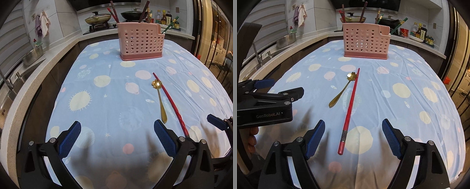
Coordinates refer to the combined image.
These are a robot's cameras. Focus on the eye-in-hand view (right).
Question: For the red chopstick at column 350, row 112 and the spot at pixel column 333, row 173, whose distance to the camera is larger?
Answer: red chopstick at column 350, row 112

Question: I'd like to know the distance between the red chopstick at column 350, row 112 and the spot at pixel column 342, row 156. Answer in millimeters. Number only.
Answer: 81

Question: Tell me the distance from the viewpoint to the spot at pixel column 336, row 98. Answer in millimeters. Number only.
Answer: 192

